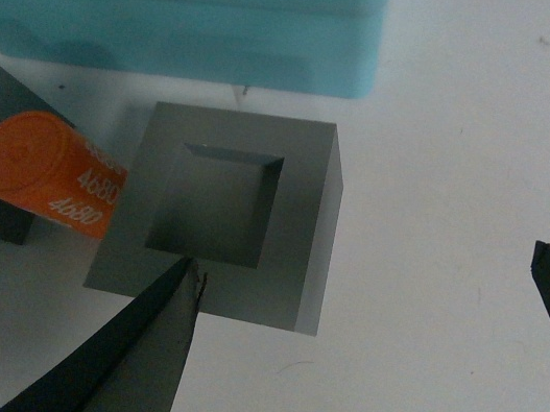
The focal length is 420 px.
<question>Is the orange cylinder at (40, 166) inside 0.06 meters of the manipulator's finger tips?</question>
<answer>No</answer>
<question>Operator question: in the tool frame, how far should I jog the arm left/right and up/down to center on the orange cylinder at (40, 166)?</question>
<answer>Left 0.131 meters, down 0.022 meters</answer>
